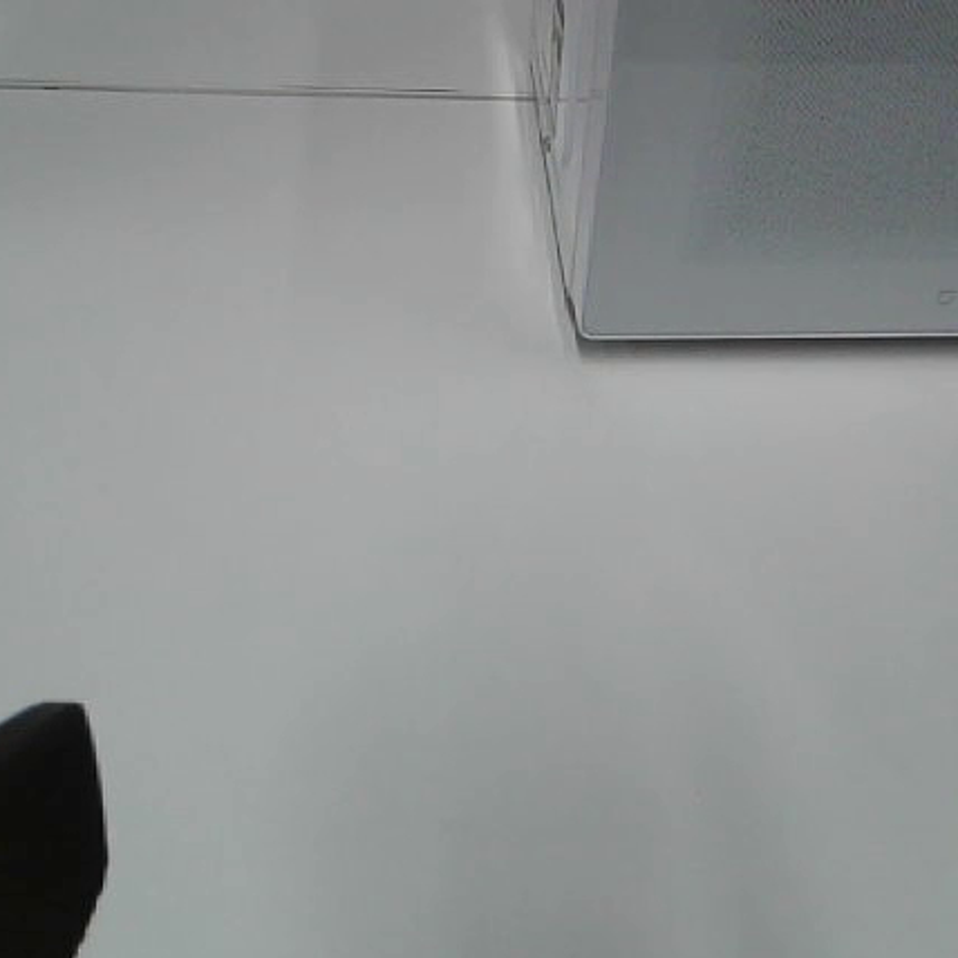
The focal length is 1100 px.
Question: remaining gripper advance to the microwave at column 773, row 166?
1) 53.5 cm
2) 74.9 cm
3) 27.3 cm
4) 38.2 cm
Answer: 4

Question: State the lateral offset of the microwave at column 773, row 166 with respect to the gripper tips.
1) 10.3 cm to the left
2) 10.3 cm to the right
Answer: 2

